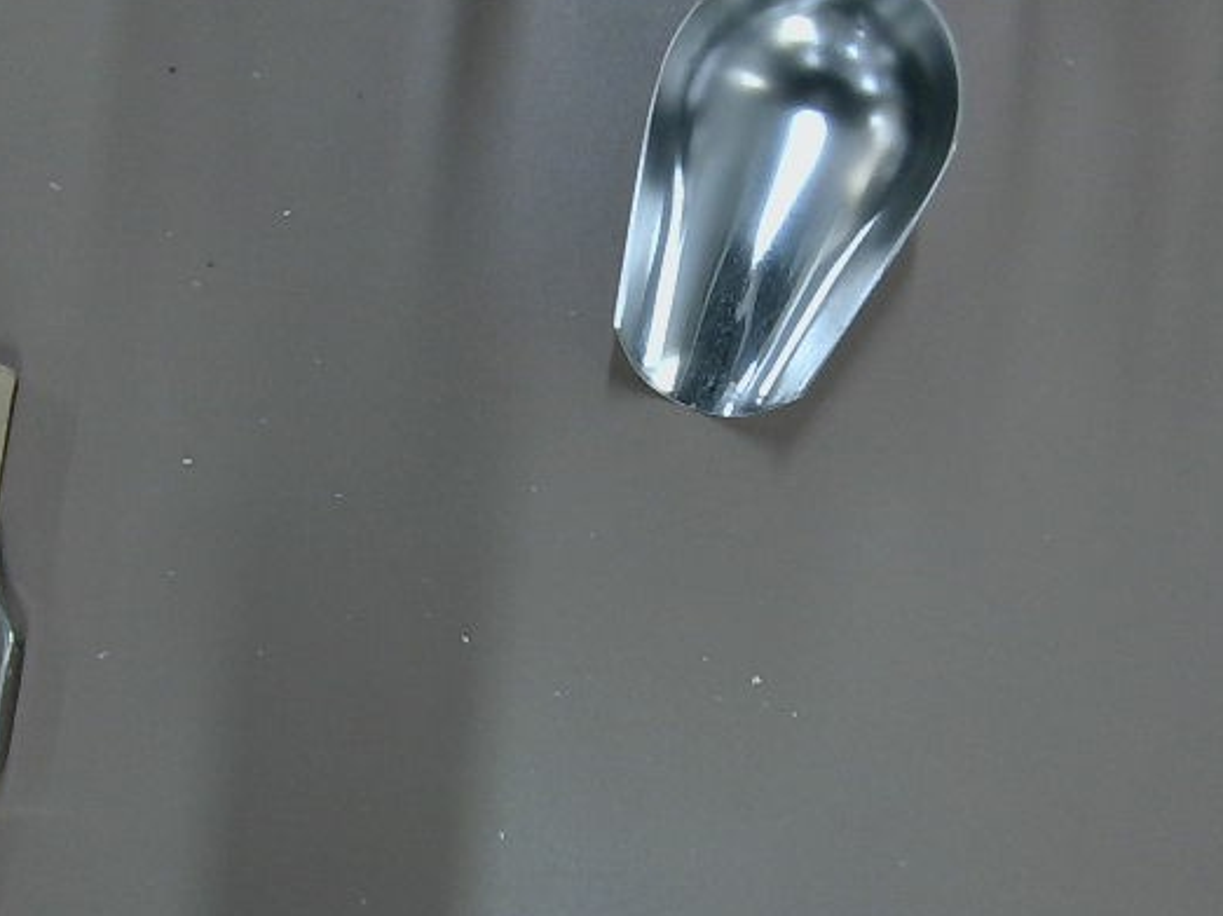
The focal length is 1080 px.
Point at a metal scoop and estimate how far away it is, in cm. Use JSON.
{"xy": [802, 113], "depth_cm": 35.5}
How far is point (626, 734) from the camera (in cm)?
37.8
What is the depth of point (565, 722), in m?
0.38
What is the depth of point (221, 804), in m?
0.38
